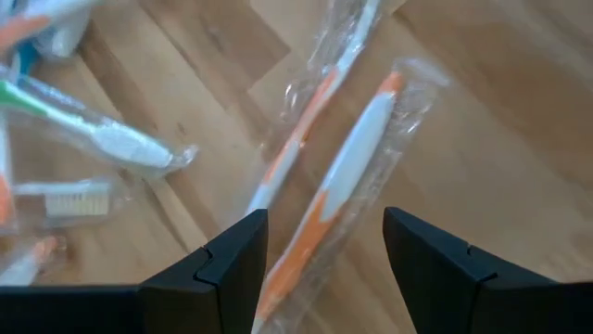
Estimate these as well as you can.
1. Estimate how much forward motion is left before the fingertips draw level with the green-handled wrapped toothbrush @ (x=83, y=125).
Around 3.2 centimetres forward.
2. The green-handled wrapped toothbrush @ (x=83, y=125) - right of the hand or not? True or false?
False
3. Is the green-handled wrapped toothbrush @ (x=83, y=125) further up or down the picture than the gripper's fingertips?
In the picture, the green-handled wrapped toothbrush @ (x=83, y=125) appears further up.
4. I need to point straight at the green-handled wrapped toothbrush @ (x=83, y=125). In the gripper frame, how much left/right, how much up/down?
It's 10.6 centimetres left and 2.7 centimetres up in the gripper's frame.
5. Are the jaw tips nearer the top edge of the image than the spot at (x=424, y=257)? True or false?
True.
